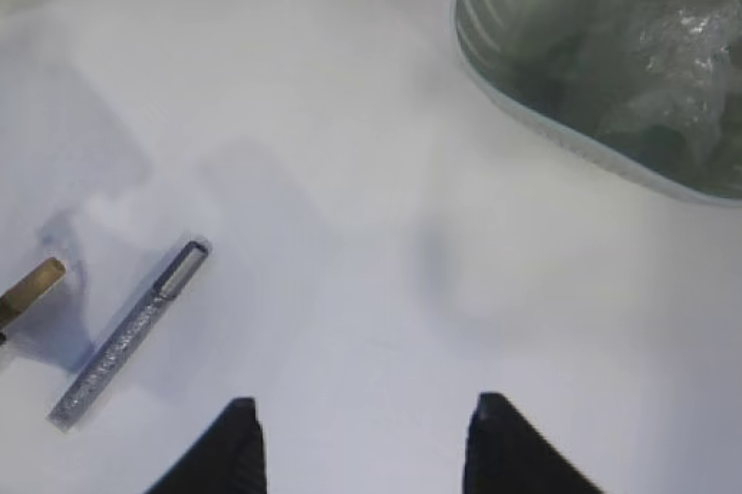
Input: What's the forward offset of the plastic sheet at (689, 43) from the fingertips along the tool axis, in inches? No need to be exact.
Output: 8 in
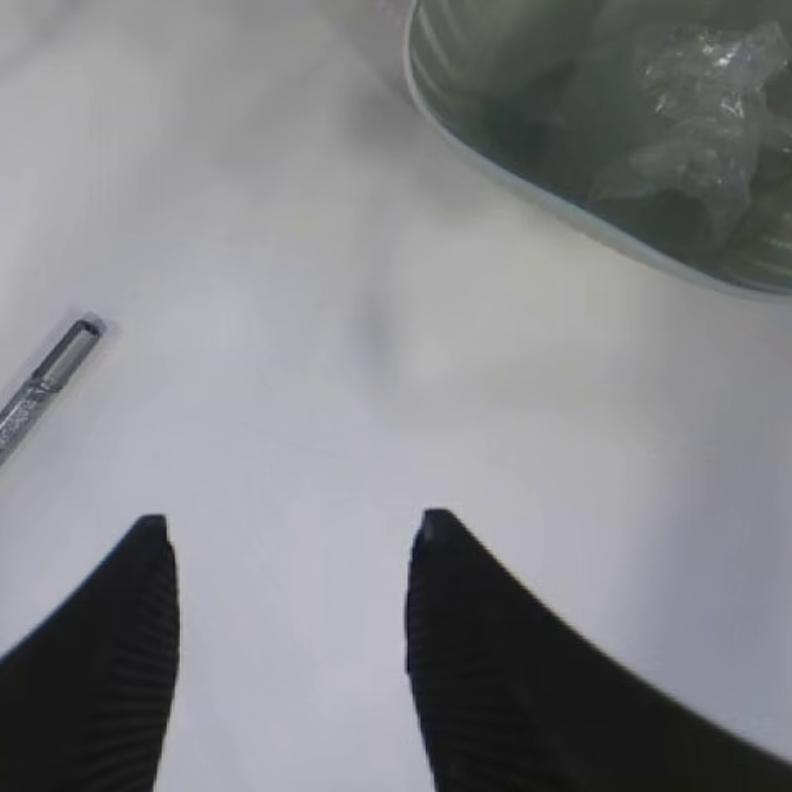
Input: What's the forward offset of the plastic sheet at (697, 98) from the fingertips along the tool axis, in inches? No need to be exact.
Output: 7 in
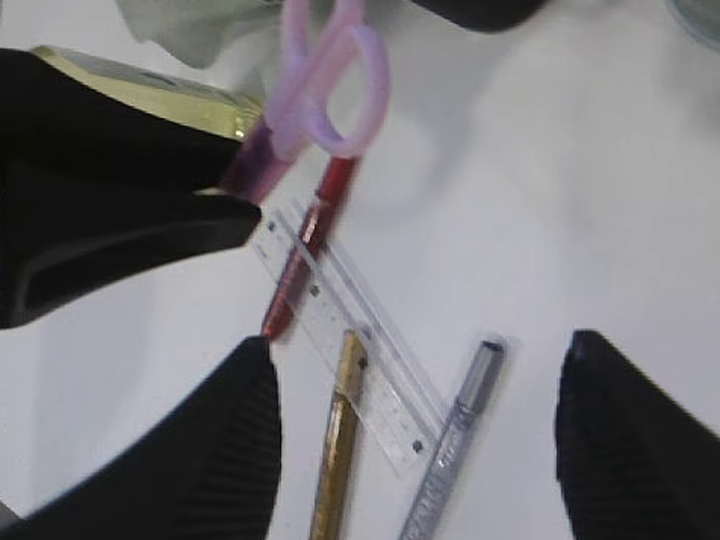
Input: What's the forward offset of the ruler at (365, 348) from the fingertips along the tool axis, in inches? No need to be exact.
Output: 9 in
